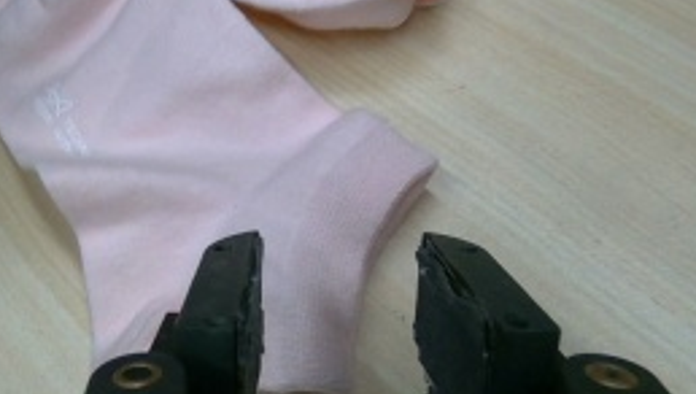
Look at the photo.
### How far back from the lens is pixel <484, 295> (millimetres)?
82 millimetres

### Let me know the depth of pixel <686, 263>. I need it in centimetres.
14.7 centimetres

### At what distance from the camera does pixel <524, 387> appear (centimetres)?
7.4 centimetres

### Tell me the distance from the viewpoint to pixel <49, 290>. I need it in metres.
0.154 metres

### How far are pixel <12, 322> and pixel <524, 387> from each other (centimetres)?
13.8 centimetres

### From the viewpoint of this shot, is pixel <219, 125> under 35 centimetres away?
yes

